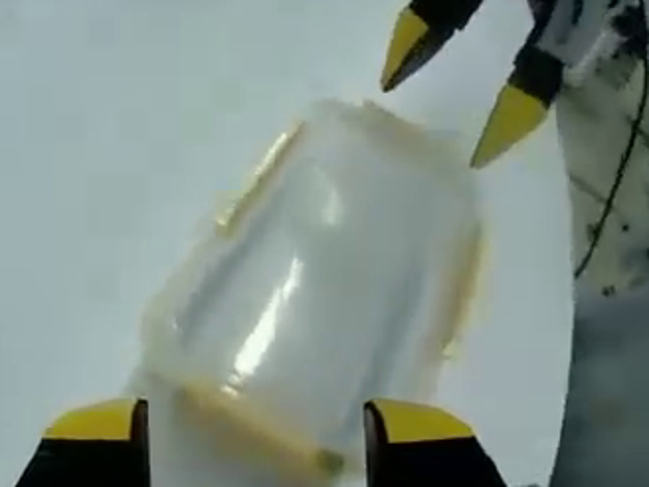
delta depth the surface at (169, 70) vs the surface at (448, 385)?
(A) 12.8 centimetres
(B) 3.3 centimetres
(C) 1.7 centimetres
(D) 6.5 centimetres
D
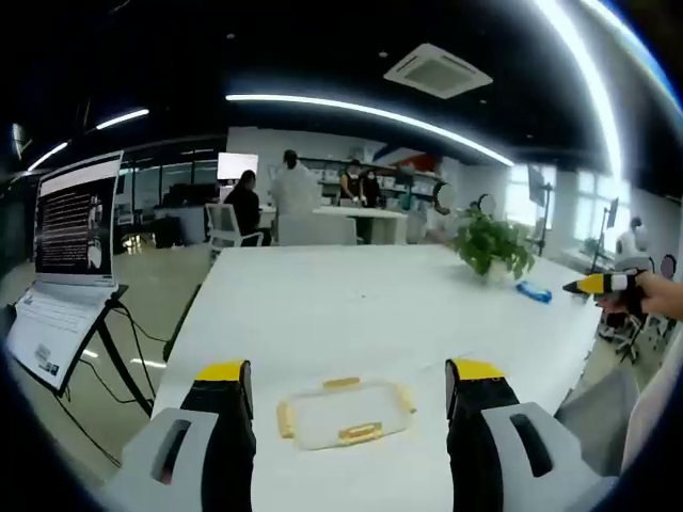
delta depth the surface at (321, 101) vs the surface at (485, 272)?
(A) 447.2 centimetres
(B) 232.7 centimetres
B
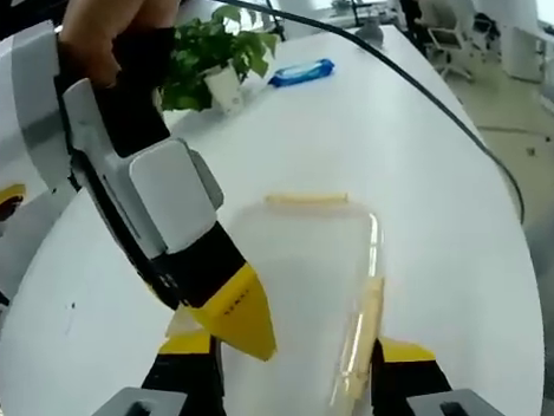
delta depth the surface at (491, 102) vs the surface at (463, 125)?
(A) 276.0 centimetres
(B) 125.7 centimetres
B
